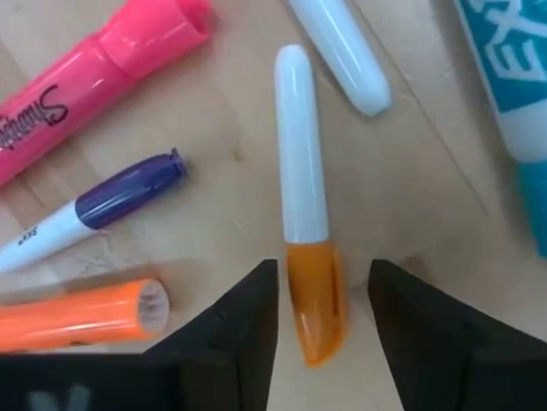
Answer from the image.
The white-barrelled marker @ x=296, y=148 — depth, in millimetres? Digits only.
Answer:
91
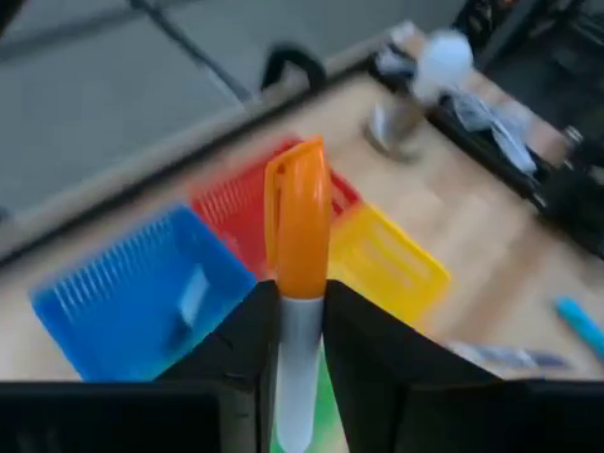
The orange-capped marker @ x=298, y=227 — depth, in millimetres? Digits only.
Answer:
95
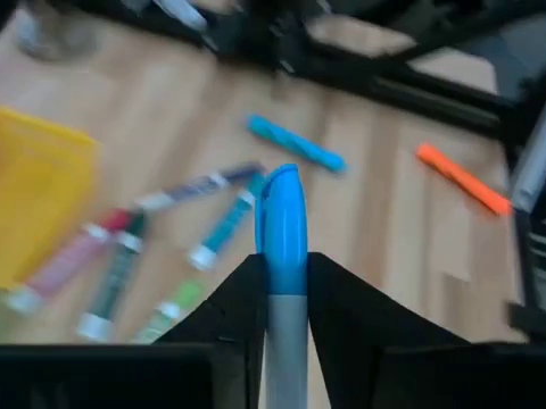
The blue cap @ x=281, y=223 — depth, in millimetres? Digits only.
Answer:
102
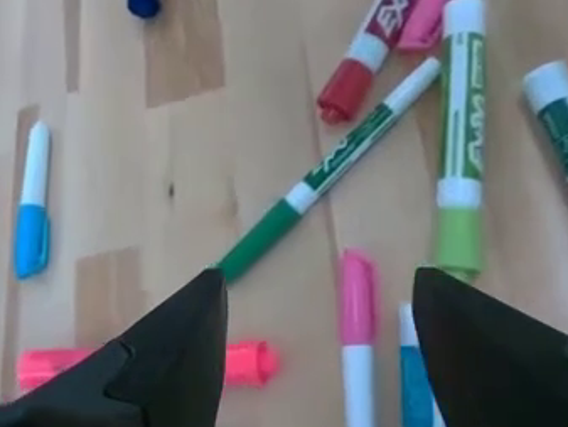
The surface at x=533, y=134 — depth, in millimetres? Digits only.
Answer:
220
